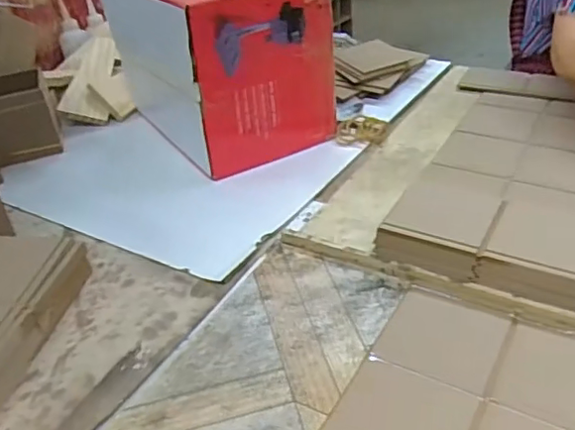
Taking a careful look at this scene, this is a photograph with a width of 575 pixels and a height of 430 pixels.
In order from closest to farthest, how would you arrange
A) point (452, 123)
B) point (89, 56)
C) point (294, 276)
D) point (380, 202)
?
point (294, 276) → point (380, 202) → point (452, 123) → point (89, 56)

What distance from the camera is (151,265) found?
2.320 ft

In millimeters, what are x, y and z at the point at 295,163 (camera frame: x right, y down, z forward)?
(13, -77, 892)

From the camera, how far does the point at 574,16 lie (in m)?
0.83

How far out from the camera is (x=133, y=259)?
0.73 meters

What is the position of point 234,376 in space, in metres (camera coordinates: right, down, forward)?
(-0.048, 0.148, 0.548)

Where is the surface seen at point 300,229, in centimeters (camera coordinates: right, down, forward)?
(1.7, 1.7, 72.5)

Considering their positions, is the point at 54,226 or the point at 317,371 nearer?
the point at 317,371

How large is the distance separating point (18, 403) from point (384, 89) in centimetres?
72.0

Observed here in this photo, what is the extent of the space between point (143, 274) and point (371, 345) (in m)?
0.28

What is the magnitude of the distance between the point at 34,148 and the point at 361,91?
53.7 cm

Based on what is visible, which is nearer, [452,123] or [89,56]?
[452,123]

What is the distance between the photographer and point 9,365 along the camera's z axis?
55.9cm

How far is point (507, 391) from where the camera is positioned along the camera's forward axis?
49.4 cm

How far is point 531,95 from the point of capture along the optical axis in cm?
96.6

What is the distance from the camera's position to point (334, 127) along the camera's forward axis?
2.995 ft

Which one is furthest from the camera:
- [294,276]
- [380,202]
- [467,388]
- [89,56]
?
[89,56]

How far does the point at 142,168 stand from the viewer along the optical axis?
0.98m

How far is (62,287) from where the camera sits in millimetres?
656

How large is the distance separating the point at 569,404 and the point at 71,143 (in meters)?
0.83

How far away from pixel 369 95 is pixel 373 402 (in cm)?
61.2

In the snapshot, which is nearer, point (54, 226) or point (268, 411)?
point (268, 411)

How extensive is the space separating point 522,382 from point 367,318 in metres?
0.16
